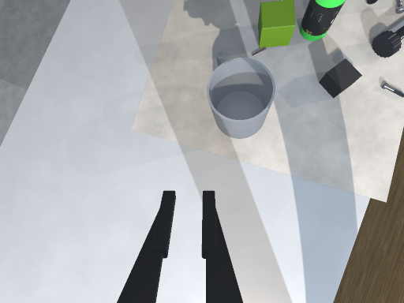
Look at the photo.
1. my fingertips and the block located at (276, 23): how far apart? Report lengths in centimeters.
34.2 cm.
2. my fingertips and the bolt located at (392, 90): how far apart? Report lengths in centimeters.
40.5 cm.
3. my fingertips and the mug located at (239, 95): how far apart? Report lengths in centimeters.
30.8 cm.
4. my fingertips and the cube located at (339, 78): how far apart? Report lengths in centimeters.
33.8 cm.
